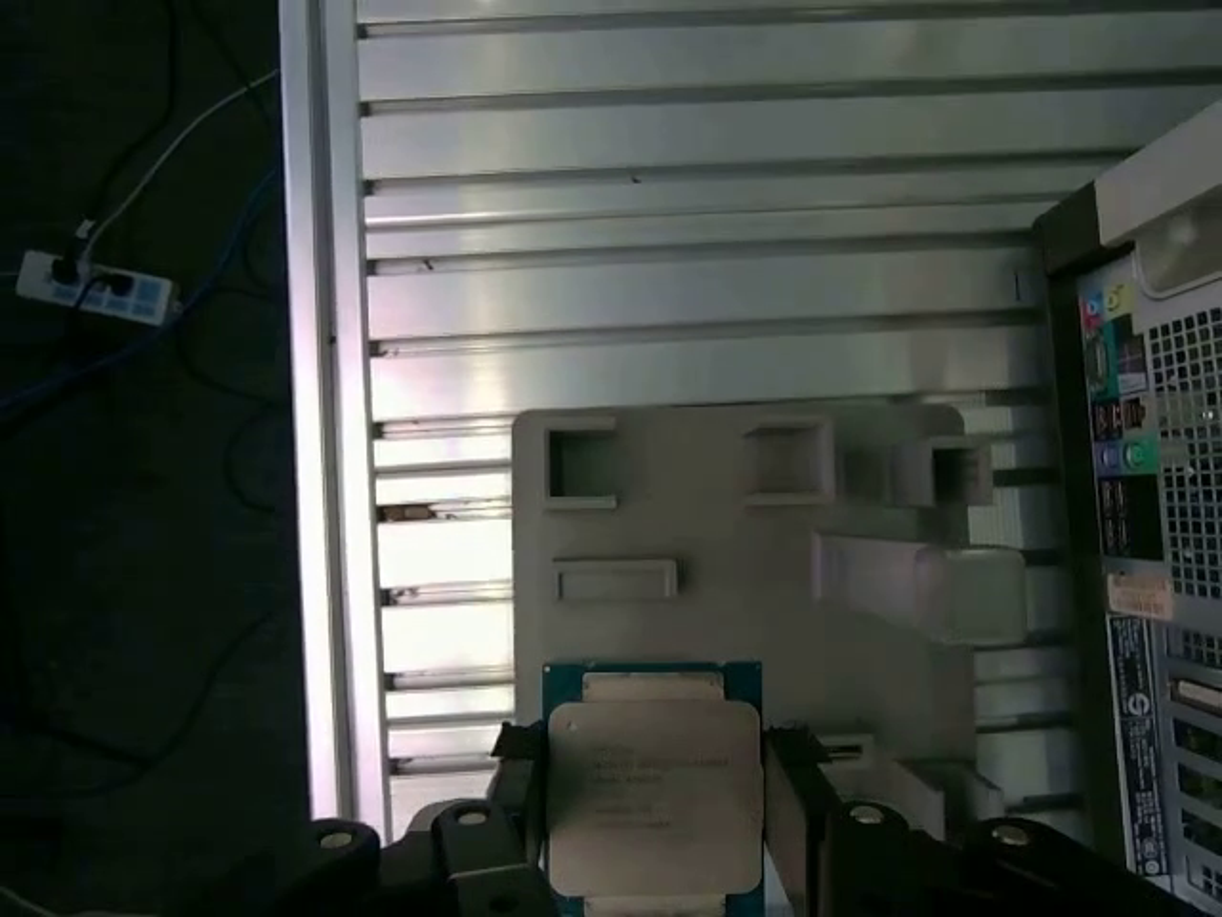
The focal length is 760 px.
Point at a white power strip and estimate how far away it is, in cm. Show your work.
Position in the image: (98, 295)
Edge pixels: (20, 272), (175, 306)
Size in pixels = √((175 - 20)² + (306 - 272)²) = 159 px
True size ≈ 24.2 cm
Depth = focal length · true size / size in pixels = 760 · 24.2 / 159 = 115.7 cm
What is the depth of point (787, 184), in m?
0.373
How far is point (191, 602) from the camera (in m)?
1.163
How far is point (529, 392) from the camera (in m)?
0.364
